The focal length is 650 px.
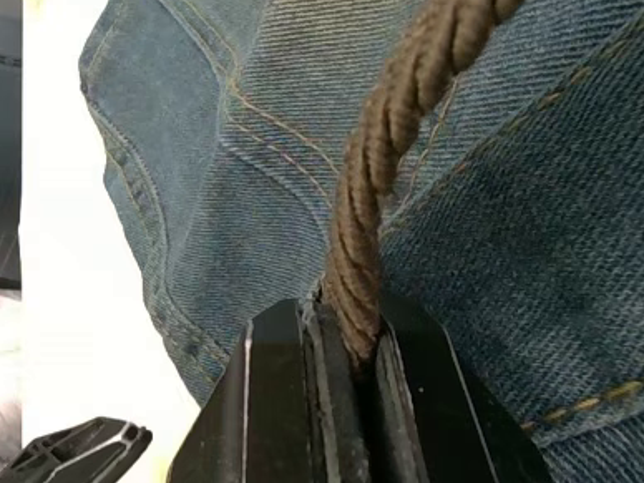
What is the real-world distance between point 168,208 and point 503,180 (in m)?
0.150

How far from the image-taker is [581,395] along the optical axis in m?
0.088

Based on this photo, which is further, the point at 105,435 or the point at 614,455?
the point at 105,435

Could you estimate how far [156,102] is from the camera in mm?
256

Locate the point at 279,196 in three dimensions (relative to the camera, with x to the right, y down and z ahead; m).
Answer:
(-0.010, -0.010, 0.147)

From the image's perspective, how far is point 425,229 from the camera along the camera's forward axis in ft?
0.352

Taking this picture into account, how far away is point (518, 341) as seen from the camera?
0.096m

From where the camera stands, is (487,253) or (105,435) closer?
(487,253)

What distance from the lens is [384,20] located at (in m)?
0.135

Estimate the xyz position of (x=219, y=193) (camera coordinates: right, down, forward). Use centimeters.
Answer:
(-2.5, -1.2, 16.0)

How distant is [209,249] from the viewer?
0.530 feet

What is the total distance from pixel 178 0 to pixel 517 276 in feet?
0.647

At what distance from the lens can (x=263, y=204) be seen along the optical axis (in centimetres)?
15.0

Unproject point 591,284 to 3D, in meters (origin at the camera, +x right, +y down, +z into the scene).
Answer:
(0.036, 0.006, 0.089)

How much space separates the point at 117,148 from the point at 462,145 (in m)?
0.205

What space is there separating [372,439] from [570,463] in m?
0.036

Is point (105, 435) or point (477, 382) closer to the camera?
point (477, 382)

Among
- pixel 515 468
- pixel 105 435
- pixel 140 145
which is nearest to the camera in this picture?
pixel 515 468

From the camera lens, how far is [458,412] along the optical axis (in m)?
0.066

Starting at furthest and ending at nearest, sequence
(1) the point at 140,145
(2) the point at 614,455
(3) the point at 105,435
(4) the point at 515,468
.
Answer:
1. (1) the point at 140,145
2. (3) the point at 105,435
3. (2) the point at 614,455
4. (4) the point at 515,468

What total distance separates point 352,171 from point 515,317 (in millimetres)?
39

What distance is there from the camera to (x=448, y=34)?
0.219 feet
